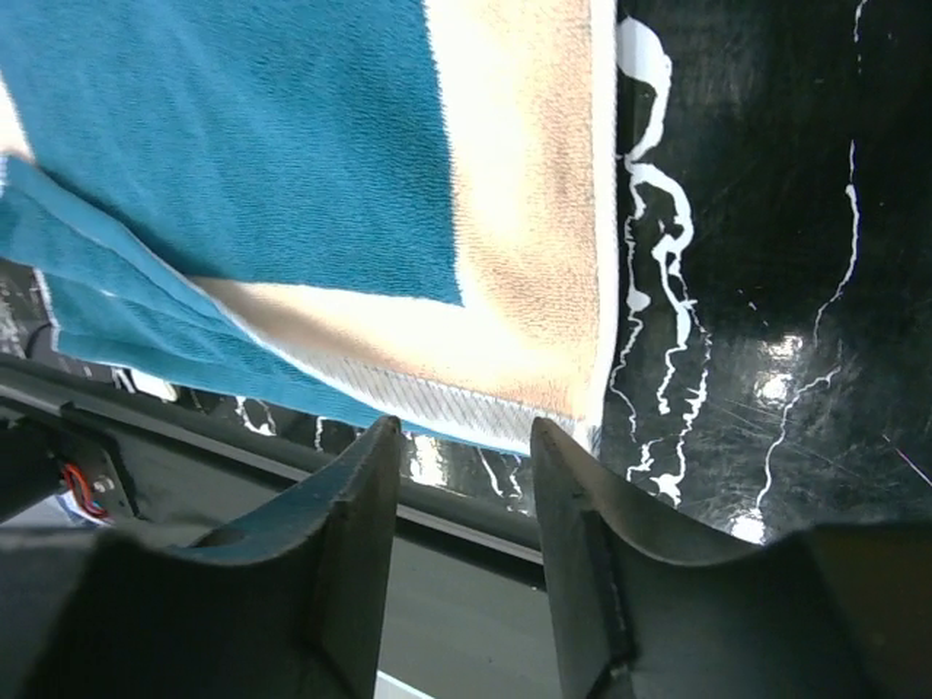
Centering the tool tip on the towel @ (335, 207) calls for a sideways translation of 4.8 centimeters left.
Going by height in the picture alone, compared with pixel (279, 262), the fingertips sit lower.
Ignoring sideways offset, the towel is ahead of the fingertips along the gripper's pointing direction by 9.4 centimeters.
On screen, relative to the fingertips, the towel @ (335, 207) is higher.
